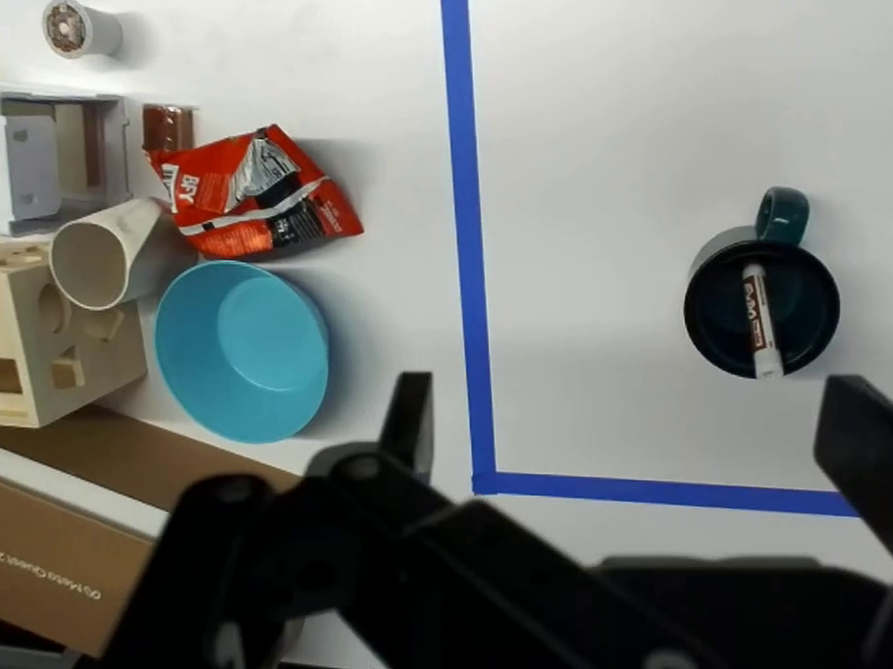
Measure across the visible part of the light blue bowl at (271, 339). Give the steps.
True size ≈ 16.8 cm
Edge pixels: (221, 437), (261, 269)
Apparent size = √((261 - 221)² + (437 - 269)²) = 173 px
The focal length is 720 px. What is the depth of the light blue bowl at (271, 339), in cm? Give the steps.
Distance = focal length · true size / apparent size = 720 · 16.8 / 173 = 69.9 cm
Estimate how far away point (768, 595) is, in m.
0.090
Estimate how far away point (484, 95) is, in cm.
60.2
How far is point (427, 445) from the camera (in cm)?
14.3
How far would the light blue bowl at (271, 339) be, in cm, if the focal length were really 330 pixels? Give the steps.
Distance = focal length · true size / apparent size = 330 · 16.8 / 173 = 32.0 cm
